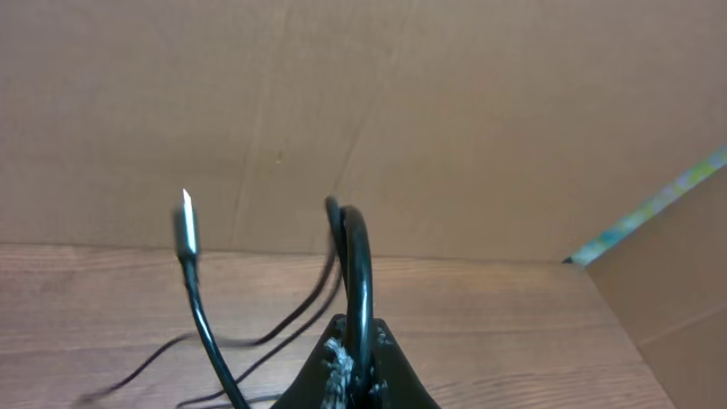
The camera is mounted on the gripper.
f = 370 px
Is distance camera to the surface at (30, 276) smaller than 80 cm? (Y/N) -> Y
So how much further back is the surface at (533, 208) than the surface at (377, 138), then in cm? -> 20.8
Tell me how far into the scene the surface at (197, 352) sits, measured from the camera. (Unit: cm) -> 53.5
Depth to the surface at (32, 375), please. (Unit: cm) -> 45.7
What's the straight distance from the surface at (197, 352) over to the surface at (533, 208) in cm? -> 65.7
